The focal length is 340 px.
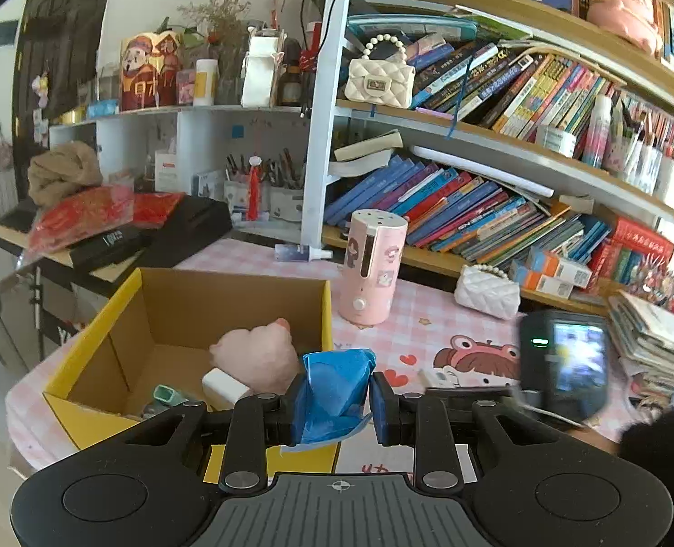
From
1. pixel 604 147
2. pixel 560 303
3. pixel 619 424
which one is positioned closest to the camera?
pixel 619 424

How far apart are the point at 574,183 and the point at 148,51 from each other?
114.9 centimetres

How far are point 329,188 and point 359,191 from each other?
6.5 cm

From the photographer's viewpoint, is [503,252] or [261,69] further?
[503,252]

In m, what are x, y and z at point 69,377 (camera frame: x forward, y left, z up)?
(0.210, 0.228, -0.083)

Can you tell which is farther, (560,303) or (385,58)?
(560,303)

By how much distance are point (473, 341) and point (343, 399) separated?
0.451m

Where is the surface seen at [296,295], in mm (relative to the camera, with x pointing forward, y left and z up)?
(389, 47, -25)

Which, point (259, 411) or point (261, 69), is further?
point (261, 69)

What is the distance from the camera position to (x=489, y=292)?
563mm

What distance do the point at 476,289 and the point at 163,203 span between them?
721 millimetres

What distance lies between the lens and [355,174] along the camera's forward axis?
0.666 m

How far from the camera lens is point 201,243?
70.1 cm

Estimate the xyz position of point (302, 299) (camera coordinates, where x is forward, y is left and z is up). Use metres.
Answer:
(0.392, 0.041, -0.031)

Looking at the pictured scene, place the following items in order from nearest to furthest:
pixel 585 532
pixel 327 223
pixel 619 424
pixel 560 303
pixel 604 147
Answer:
pixel 585 532
pixel 619 424
pixel 604 147
pixel 560 303
pixel 327 223

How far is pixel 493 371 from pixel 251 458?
0.470 m

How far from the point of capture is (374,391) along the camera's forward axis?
0.118 m

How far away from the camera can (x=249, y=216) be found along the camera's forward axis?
722 millimetres

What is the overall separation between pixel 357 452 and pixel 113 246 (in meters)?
0.570

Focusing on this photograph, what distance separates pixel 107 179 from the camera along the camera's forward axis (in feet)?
3.063

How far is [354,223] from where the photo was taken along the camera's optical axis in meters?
0.474

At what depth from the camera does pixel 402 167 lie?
26.66 inches

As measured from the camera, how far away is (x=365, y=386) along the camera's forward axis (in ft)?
0.420
